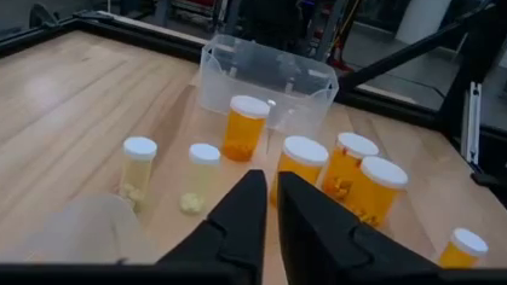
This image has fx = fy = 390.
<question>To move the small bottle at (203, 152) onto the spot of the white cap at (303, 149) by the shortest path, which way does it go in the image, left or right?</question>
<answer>right</answer>
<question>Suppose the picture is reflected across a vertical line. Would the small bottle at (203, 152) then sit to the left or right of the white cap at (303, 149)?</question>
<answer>right</answer>
